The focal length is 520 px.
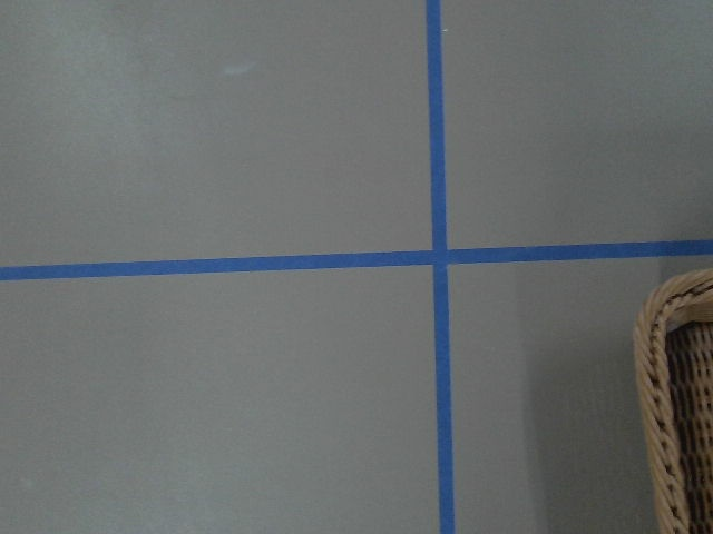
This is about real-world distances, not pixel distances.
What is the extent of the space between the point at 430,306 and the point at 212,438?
18.5 centimetres

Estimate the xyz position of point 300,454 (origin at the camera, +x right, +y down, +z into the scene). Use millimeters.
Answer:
(-40, 132, 369)

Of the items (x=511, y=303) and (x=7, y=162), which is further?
(x=7, y=162)

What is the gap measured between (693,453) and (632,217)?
15.6 cm

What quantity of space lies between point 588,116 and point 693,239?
0.356 feet

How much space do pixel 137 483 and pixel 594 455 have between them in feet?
1.062

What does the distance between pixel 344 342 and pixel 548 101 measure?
0.722 ft

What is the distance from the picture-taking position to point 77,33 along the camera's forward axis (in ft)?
1.301

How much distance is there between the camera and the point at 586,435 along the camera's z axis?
34.4cm

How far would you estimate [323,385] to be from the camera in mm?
368

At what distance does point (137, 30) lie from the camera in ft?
1.284

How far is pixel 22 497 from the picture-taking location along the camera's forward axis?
1.279 feet

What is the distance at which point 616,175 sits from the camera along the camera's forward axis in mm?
352

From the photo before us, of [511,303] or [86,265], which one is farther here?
[86,265]

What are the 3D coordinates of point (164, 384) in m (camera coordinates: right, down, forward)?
(-0.142, 0.085, 0.382)

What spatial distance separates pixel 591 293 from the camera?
34.9cm

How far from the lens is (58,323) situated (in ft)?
1.285

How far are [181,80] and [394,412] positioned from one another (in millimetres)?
290

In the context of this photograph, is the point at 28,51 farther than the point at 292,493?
Yes

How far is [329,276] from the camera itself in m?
0.370

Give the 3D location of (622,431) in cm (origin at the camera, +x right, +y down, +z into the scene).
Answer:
(17.6, 10.8, 34.2)
